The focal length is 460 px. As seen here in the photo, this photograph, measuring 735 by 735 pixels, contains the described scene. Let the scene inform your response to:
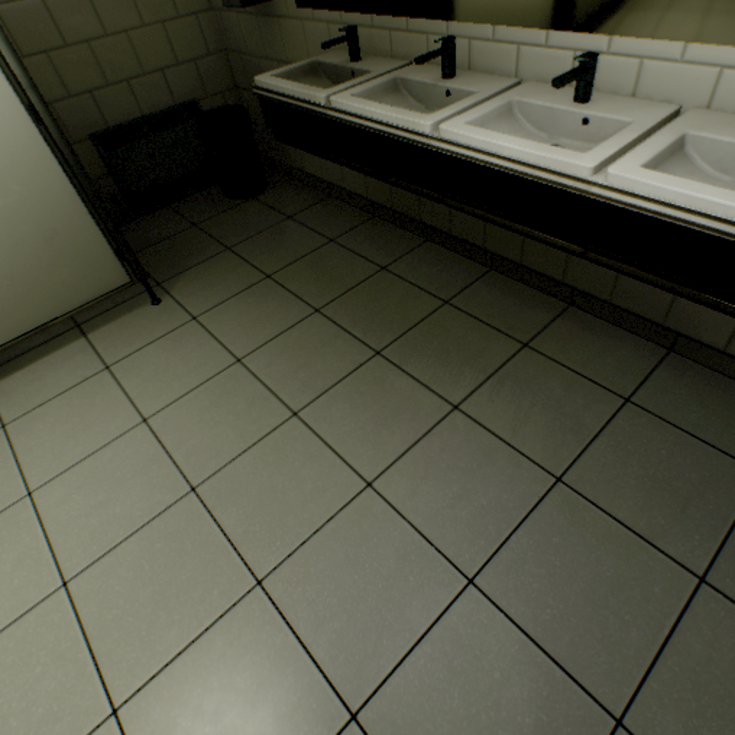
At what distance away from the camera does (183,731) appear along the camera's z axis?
4.47 feet

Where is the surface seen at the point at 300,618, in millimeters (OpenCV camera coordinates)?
(-210, 799, 1514)

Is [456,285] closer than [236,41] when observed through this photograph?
Yes

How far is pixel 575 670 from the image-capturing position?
1.30 metres

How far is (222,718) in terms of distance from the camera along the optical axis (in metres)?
1.37

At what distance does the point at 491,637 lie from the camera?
139 centimetres

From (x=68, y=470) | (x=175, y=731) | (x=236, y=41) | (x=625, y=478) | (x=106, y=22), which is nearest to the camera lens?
(x=175, y=731)

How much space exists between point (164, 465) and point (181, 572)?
1.61 ft

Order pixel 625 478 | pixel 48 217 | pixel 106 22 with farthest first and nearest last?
pixel 106 22, pixel 48 217, pixel 625 478

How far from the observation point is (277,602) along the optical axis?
61.3 inches

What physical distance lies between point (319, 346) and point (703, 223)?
1677mm

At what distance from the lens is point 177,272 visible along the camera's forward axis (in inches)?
119

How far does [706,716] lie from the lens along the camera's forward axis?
1192mm

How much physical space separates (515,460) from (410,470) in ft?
1.34

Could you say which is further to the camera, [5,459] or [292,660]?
[5,459]

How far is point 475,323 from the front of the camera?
91.2 inches

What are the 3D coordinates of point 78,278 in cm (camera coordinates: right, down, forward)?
(-149, -46, 247)

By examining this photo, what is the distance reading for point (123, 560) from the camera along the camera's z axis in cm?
174

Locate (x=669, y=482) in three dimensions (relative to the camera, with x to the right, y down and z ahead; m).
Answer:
(1.09, 0.41, 1.62)

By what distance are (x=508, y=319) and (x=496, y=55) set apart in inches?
45.5

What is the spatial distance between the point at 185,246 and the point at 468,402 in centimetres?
232

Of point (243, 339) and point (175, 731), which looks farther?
point (243, 339)

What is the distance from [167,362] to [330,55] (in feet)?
6.07
